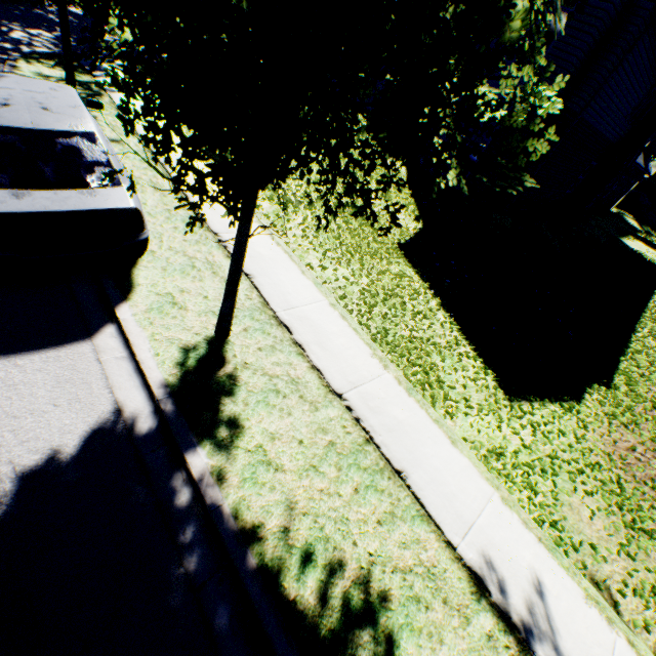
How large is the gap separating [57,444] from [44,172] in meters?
3.07

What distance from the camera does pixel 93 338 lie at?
4.07m

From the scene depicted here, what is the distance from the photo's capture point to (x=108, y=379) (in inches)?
149

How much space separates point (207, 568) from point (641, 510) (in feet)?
22.2

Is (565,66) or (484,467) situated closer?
(484,467)

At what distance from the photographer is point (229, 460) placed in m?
3.54

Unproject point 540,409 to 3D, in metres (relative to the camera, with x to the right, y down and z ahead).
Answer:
(4.04, 1.55, 6.23)

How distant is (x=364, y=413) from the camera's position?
4660 mm

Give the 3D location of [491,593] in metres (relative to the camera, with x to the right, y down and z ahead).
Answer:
(1.79, 2.91, 3.59)

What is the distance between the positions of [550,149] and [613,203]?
76.4 ft

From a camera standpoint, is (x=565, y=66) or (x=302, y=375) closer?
(x=302, y=375)

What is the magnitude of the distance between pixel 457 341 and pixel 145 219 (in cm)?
592

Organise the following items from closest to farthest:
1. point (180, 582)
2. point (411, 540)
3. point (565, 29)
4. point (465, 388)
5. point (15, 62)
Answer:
point (180, 582) → point (411, 540) → point (465, 388) → point (15, 62) → point (565, 29)

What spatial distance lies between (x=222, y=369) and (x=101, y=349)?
56.9 inches

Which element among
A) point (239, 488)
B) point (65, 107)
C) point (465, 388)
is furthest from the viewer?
point (465, 388)

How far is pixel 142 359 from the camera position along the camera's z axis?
3.99m

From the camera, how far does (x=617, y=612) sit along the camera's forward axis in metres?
4.02

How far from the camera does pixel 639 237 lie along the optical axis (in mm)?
24469

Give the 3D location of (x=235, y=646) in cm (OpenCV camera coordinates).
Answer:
(-76, 259, 267)

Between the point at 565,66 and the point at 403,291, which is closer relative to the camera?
the point at 403,291

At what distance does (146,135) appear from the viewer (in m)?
2.37

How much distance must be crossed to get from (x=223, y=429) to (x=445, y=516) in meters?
2.88

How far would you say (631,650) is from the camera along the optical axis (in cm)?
372
